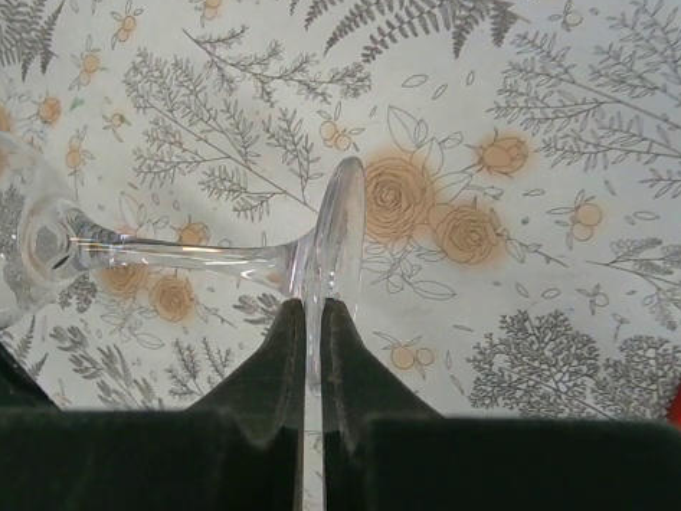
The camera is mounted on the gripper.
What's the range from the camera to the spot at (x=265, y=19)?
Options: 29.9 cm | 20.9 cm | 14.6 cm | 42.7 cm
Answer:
29.9 cm
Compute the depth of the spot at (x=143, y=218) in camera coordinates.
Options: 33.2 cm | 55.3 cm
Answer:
33.2 cm
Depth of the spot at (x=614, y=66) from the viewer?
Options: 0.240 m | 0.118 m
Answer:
0.240 m
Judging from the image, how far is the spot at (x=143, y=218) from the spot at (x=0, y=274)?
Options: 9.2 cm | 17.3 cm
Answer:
17.3 cm
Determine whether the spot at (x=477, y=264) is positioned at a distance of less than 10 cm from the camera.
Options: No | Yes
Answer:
No
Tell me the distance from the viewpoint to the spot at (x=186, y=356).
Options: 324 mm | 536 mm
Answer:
324 mm
